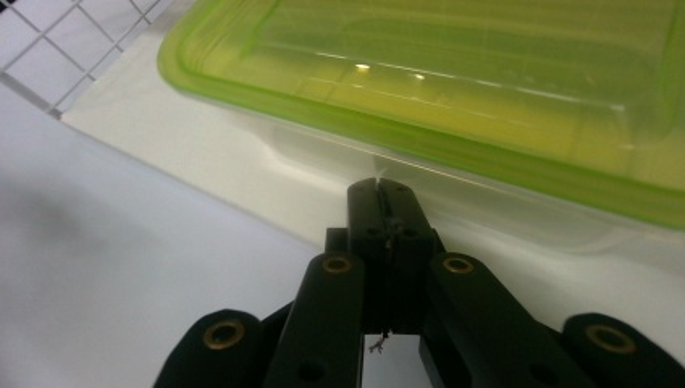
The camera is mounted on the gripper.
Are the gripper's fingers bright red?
No, they are black.
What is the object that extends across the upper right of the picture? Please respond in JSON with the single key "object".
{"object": "plastic container with a translucent green lid"}
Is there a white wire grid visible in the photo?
Yes, there is.
Let me know whether the green lid at pixel (453, 89) is farther from the camera than 400 millimeters.
no
